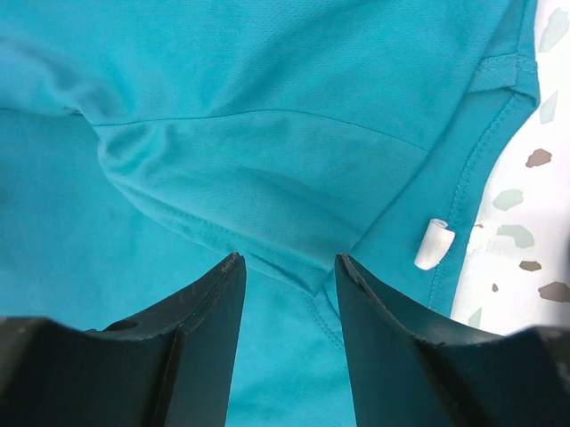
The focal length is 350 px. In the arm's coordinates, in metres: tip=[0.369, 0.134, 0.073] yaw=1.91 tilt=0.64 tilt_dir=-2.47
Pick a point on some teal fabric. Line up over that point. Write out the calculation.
Teal fabric: at (289, 133)
Going straight down, the gripper lands at: (313, 223)
Error right in the image: about -0.013 m
Error up in the image: about 0.051 m
Image right, in the arm's axes = (cos(yaw), sin(yaw)) = (cos(1.91), sin(1.91)) = (-0.333, 0.943)
Image up, in the arm's axes = (-sin(yaw), cos(yaw)) = (-0.943, -0.333)
Move = error right * image right + error up * image up = -0.013 * (-0.333, 0.943) + 0.051 * (-0.943, -0.333) = (-0.044, -0.029) m
Target = tip + move = (0.369, 0.134) + (-0.044, -0.029) = (0.325, 0.105) m
Distance to move = sqrt((-0.044)^2 + (-0.029)^2) = 0.053 m
Lined up already (within 0.02 m)? 0.053 >= 0.02, so no
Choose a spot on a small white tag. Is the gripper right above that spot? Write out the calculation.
Small white tag: at (438, 237)
Going straight down, the gripper lands at: (313, 223)
Error right in the image: about 0.067 m
Error up in the image: about 0.000 m
Image right, in the arm's axes = (cos(yaw), sin(yaw)) = (cos(1.91), sin(1.91)) = (-0.333, 0.943)
Image up, in the arm's axes = (-sin(yaw), cos(yaw)) = (-0.943, -0.333)
Move = error right * image right + error up * image up = 0.067 * (-0.333, 0.943) + 0.000 * (-0.943, -0.333) = (-0.022, 0.063) m
Target = tip + move = (0.369, 0.134) + (-0.022, 0.063) = (0.347, 0.197) m
Distance to move = sqrt((-0.022)^2 + 0.063^2) = 0.067 m
Lined up (within 0.02 m)? 0.067 >= 0.02, so no
